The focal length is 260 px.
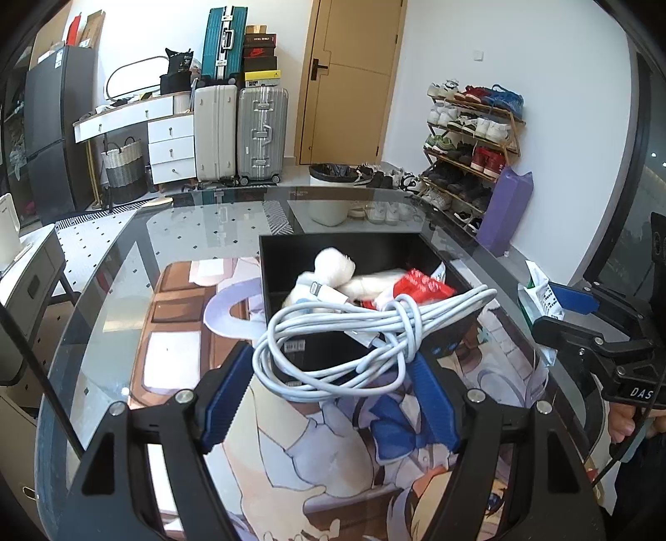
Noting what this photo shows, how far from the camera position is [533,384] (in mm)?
205

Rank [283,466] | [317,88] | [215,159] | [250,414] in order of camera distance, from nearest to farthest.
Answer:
1. [283,466]
2. [250,414]
3. [215,159]
4. [317,88]

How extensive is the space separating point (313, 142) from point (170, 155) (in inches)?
51.23

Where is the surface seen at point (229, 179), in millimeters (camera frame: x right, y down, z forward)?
(-740, -709, 1667)

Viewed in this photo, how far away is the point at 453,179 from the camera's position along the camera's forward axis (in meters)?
1.526

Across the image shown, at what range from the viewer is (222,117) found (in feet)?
4.420

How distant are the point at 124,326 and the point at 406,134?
2517mm

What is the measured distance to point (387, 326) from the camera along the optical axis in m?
0.106

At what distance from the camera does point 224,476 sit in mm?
124

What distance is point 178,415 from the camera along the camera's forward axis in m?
0.059

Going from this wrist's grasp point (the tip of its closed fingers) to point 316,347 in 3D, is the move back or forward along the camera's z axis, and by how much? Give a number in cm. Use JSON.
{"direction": "forward", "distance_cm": 2.5}

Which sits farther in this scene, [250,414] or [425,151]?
[425,151]

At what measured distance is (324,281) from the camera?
0.731 feet

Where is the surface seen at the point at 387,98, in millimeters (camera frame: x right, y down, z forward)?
(561, -1791, 2065)

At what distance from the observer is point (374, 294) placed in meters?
0.236

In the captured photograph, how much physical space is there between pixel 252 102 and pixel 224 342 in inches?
67.55

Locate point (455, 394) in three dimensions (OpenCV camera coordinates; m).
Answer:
(0.042, 0.040, 0.073)

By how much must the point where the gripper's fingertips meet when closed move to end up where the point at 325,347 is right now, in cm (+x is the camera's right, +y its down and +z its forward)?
(-0.4, 1.0, 2.8)

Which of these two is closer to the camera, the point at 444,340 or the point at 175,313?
the point at 444,340

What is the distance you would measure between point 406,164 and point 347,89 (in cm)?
92.0

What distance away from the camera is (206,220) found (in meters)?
0.396

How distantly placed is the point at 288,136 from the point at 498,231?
1.863m

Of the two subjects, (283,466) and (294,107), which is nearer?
(283,466)

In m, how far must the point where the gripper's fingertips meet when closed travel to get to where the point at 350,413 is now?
0.089

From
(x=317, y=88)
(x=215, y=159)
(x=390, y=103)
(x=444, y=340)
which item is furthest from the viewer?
(x=390, y=103)

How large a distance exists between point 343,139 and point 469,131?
1353 millimetres

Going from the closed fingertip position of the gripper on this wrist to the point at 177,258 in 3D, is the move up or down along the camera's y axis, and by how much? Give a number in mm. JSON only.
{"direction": "up", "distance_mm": 60}
